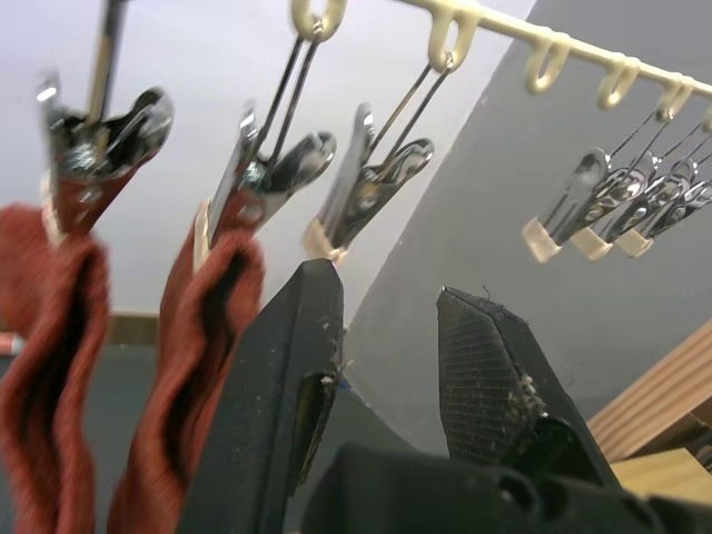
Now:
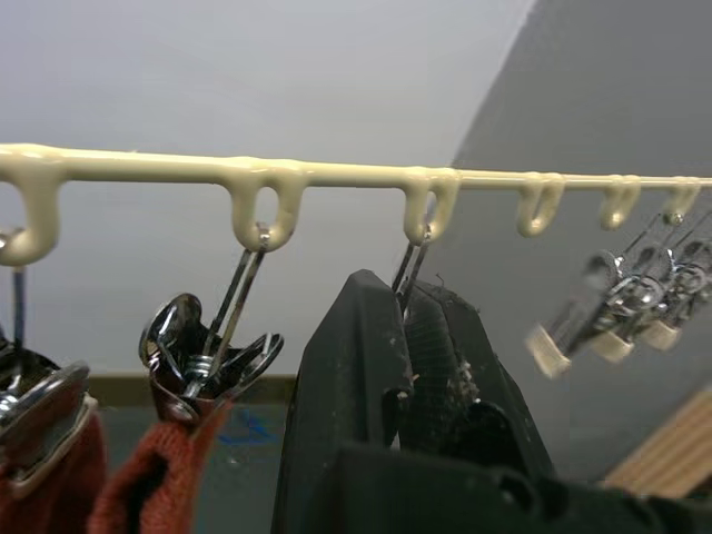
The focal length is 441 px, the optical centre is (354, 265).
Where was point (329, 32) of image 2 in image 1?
out of view
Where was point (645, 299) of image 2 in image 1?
[632, 188]
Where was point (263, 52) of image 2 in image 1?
out of view
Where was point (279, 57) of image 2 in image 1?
out of view
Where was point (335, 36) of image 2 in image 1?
out of view
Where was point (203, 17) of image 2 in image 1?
out of view
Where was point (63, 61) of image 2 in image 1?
out of view
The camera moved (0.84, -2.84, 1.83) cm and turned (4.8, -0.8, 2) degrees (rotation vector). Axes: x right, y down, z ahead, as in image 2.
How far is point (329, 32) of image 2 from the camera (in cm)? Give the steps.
Match in image 1: out of view, so can't triangulate
Depth ≈ 57.9 cm
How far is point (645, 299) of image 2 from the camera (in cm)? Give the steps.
Match in image 1: (632, 188)
Lens distortion: small
Corrected for the turn = (632, 188) rotated by (-4.8, 0.8, -2) degrees = (635, 215)
Shift in y = 215 − 299 = -84 px
Pixels from centre = 215 − 265 = -50 px
Depth = (focal length × move down − pixels from centre × move ahead) ÷ shift = (441 × (-2.84) − (-50) × 1.83) ÷ (-84) = (-1252.44 − (-91.5)) ÷ (-84) = -1160.94 ÷ (-84) = 13.8 cm
